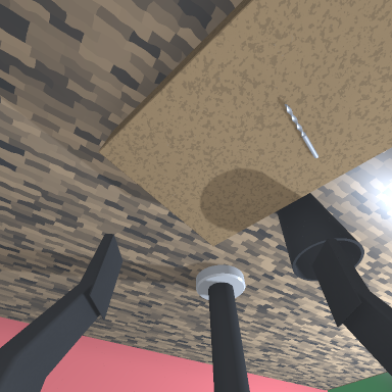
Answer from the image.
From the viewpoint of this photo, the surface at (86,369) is 20.8 inches away.
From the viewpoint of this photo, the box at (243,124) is 8.0 inches away.
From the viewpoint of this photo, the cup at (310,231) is 9.6 inches away.
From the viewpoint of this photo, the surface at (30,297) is 18.2 inches away.
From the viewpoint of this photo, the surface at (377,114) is 7.8 inches away.
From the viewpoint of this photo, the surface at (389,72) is 7.1 inches away.
